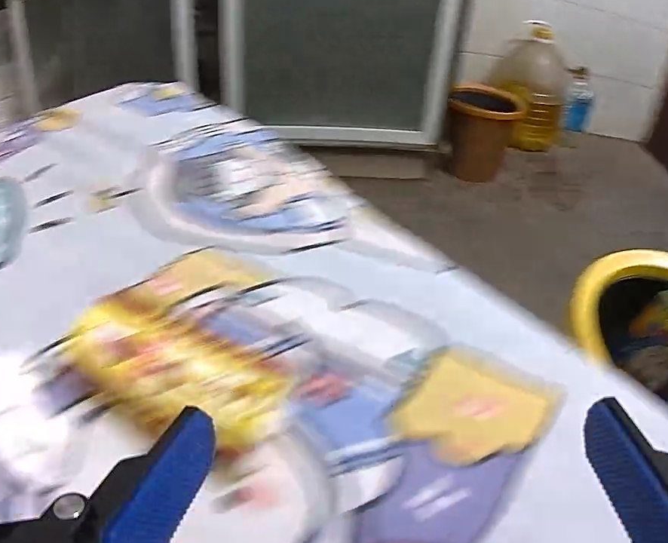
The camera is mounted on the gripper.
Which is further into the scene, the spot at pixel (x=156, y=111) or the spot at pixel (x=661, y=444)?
The spot at pixel (x=156, y=111)

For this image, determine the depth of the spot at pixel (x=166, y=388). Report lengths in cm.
20.4 cm

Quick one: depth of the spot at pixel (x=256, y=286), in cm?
30.0 cm

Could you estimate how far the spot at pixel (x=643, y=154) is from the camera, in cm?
176.4 cm

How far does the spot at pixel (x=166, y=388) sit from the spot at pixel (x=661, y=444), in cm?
27.3 cm

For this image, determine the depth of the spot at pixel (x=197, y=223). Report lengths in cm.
34.9 cm

